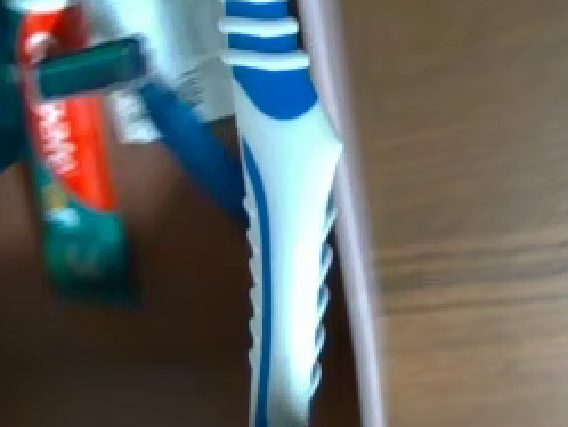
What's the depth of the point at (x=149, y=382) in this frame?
27.0 centimetres

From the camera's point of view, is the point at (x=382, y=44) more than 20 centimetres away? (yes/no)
Yes

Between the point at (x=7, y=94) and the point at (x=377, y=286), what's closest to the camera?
The point at (x=7, y=94)

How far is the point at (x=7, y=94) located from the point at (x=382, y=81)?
11.6 centimetres

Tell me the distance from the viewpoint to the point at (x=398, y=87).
24.2 centimetres

